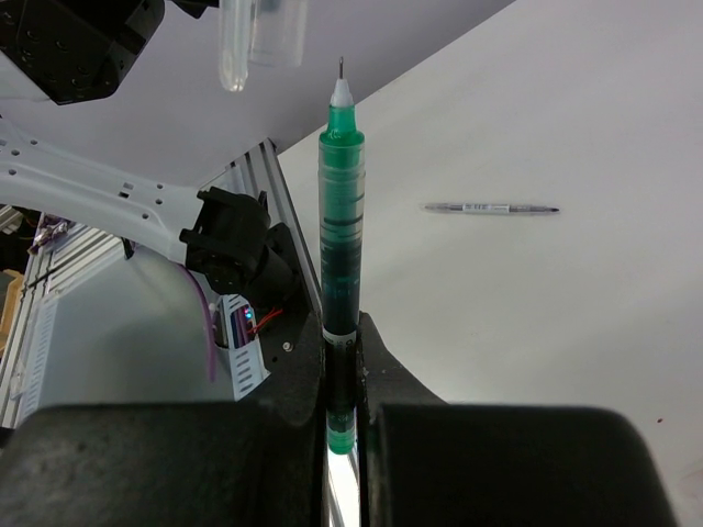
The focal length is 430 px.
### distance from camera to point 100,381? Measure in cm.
60

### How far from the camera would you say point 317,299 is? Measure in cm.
49

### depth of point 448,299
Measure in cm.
42

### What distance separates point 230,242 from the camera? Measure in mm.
402

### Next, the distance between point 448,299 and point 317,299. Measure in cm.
15

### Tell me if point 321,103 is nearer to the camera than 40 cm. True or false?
false

